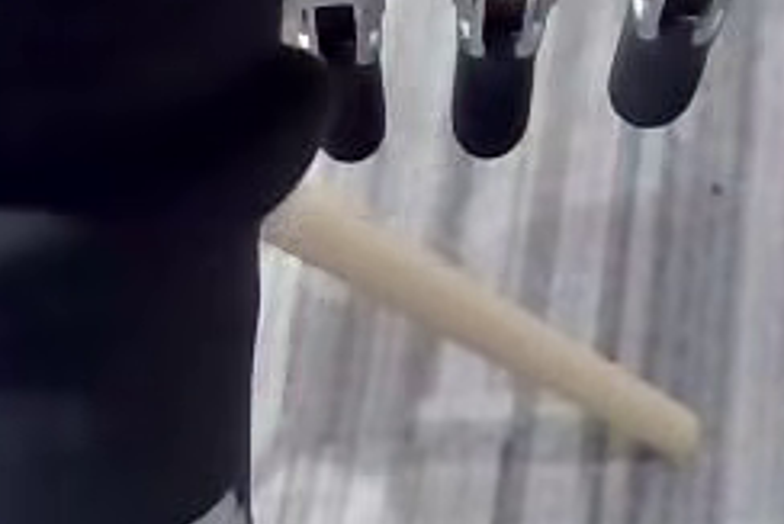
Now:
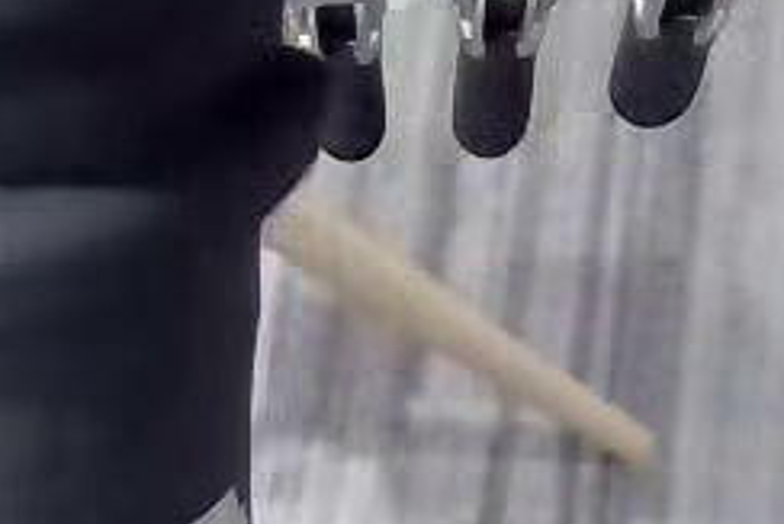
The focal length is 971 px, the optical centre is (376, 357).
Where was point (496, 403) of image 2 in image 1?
[513, 394]
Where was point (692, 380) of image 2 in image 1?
[748, 337]
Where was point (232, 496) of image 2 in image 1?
on the gripper
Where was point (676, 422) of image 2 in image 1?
[730, 395]
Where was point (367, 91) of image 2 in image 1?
on the gripper
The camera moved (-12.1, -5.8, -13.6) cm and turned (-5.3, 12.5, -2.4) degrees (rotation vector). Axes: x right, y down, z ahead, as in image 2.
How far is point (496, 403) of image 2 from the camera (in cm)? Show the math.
Same point in image 1: (513, 394)
Lens distortion: small
Without the rotation = (513, 394) rotated by (5.3, -12.5, 2.4) degrees = (300, 305)
Parallax in x = 300 - 496 = -196 px
Pixels from centre = 300 - 376 = -76 px
Depth = (focal length * move right - pixels from centre * move ahead) / parallax = (971 * (-12.1) - (-76) * (-13.6)) / (-196) = (-11749.1 - 1033.6) / (-196) = -12782.7 / (-196) = 65.2 cm
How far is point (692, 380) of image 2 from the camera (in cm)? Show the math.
Same point in image 1: (748, 337)
Lens distortion: small
Without the rotation = (748, 337) rotated by (5.3, -12.5, 2.4) degrees = (524, 261)
Parallax in x = 524 - 692 = -168 px
Pixels from centre = 524 - 376 = 148 px
Depth = (focal length * move right - pixels from centre * move ahead) / parallax = (971 * (-12.1) - 148 * (-13.6)) / (-168) = (-11749.1 - (-2012.8)) / (-168) = -9736.3 / (-168) = 58.0 cm
